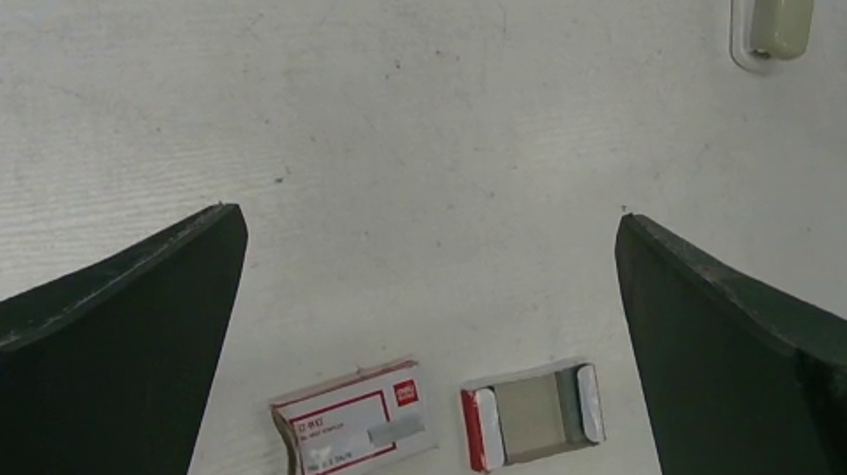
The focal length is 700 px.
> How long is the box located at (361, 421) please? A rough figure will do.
It's 62 millimeters long.
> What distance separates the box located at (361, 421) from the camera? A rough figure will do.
Close to 304 millimeters.
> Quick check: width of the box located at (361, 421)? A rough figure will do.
About 41 millimeters, judging by the image.
